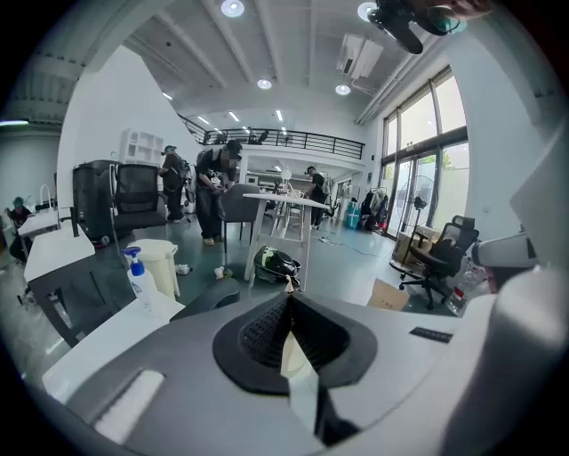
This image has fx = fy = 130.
**Question:** Would you say point [292, 233] is behind point [306, 207], depth-wise, from the camera's view?
Options: No | Yes
**Answer:** Yes

**Question:** How much is the distance from point [306, 207] to point [320, 198]?
Options: 150 cm | 211 cm | 107 cm
**Answer:** 211 cm

**Question:** Now find how far point [252, 150] is from point [325, 154].
Options: 113 cm | 490 cm | 184 cm | 300 cm
**Answer:** 300 cm

**Question:** Quick one: depth of point [325, 154]?
Options: 483 cm | 997 cm | 2056 cm | 4240 cm
**Answer:** 483 cm

